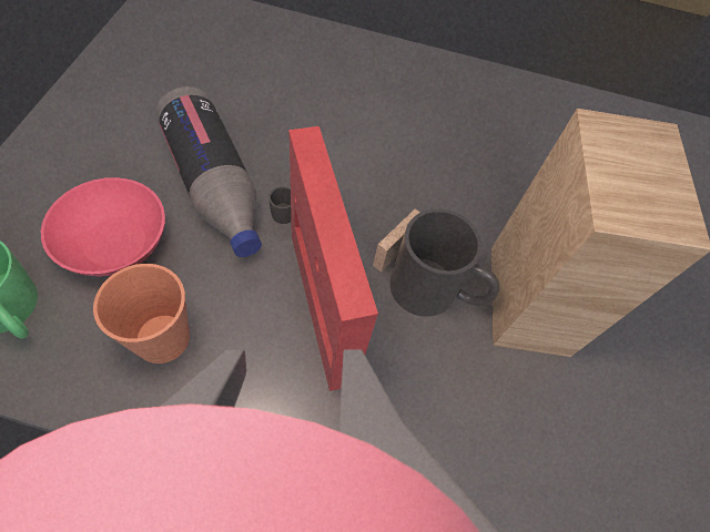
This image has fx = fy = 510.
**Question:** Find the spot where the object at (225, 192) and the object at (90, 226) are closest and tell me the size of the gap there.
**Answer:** about 0.03 meters

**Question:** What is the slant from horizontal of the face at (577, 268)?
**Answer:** about 90°

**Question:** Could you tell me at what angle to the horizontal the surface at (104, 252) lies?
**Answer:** about 0°

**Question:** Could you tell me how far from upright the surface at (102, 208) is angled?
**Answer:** about 47°

